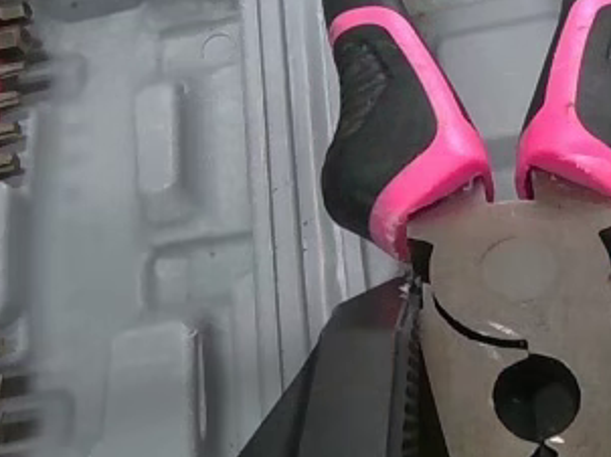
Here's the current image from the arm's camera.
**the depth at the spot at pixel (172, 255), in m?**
It's about 0.160 m away.

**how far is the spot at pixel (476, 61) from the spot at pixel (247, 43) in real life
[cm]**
approx 4.6 cm

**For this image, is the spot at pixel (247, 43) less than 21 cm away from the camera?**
yes

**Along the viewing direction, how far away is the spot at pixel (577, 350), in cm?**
Estimated at 8.2 cm.

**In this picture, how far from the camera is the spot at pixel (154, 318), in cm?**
15.6 cm from the camera.

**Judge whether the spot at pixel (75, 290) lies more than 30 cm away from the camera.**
no

